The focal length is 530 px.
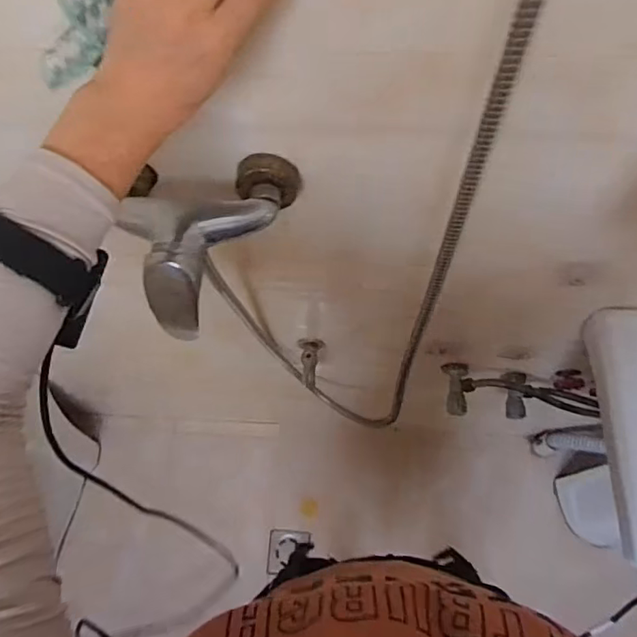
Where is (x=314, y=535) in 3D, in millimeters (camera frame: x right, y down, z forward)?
(-10, 566, 1399)

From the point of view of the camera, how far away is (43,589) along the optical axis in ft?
0.781

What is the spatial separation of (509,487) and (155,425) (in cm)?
93.8

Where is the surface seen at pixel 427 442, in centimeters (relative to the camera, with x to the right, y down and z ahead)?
(29.5, 33.4, 144.3)

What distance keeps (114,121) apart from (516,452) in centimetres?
136.3

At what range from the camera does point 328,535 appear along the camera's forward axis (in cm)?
141.5

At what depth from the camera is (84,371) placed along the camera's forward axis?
1.310 m

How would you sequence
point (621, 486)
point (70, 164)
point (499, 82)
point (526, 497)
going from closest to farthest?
point (70, 164), point (499, 82), point (621, 486), point (526, 497)

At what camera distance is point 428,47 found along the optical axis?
0.384m

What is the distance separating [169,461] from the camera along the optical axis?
140.7cm

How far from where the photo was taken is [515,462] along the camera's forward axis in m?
1.409

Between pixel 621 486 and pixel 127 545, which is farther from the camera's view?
pixel 127 545

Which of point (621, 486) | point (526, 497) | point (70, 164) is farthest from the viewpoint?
point (526, 497)

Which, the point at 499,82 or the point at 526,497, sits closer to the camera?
the point at 499,82

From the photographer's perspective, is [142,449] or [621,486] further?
[142,449]

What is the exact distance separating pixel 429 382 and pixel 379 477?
11.31 inches

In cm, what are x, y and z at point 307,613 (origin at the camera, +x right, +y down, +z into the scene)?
(-0.6, 14.8, 26.9)

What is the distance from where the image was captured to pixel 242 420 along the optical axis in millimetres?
1454

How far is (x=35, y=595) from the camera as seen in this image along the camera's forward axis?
23.4 cm

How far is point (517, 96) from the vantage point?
0.427 metres

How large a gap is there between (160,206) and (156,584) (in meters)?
1.249

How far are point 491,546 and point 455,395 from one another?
0.628 m

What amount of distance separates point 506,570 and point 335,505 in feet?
1.483
